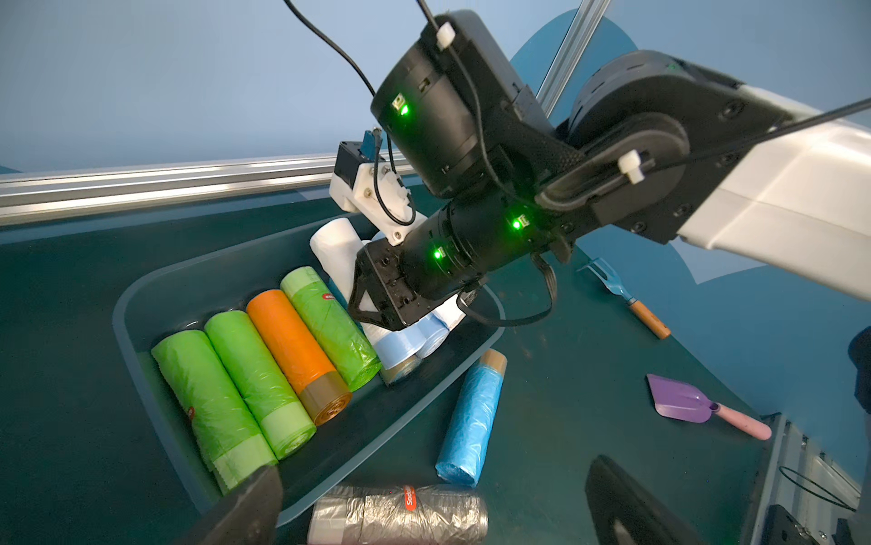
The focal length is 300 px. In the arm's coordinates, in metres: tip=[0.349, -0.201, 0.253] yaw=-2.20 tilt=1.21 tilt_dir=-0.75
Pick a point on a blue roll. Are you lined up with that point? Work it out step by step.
Blue roll: at (464, 449)
Spot straight below the gripper: (348, 540)
Gap right in the picture ≈ 0.099 m
Gap up in the picture ≈ 0.067 m
Picture right, in the arm's axes = (cos(yaw), sin(yaw)) = (cos(-2.20), sin(-2.20)) = (-0.589, -0.808)
Picture up, in the arm's axes = (-sin(yaw), cos(yaw)) = (0.808, -0.589)
Move = gap right × picture right + gap up × picture up = 0.099 × (-0.589, -0.808) + 0.067 × (0.808, -0.589) = (-0.004, -0.119) m
Goal = tip + move = (0.349, -0.201) + (-0.004, -0.119) = (0.345, -0.320) m
Length of the move = √((-0.004)² + (-0.119)²) = 0.119 m
Lined up (within 0.02 m)? 0.119 ≥ 0.02, so no
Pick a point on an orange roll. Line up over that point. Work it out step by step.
Orange roll: at (310, 371)
Spot straight below the gripper: (348, 540)
Gap right in the picture ≈ -0.061 m
Gap up in the picture ≈ 0.118 m
Picture right, in the arm's axes = (cos(yaw), sin(yaw)) = (cos(-2.20), sin(-2.20)) = (-0.589, -0.808)
Picture up, in the arm's axes = (-sin(yaw), cos(yaw)) = (0.808, -0.589)
Move = gap right × picture right + gap up × picture up = -0.061 × (-0.589, -0.808) + 0.118 × (0.808, -0.589) = (0.131, -0.020) m
Goal = tip + move = (0.349, -0.201) + (0.131, -0.020) = (0.480, -0.221) m
Length of the move = √(0.131² + (-0.020)²) = 0.133 m
Lined up to begin with (within 0.02 m)? 0.133 ≥ 0.02, so no
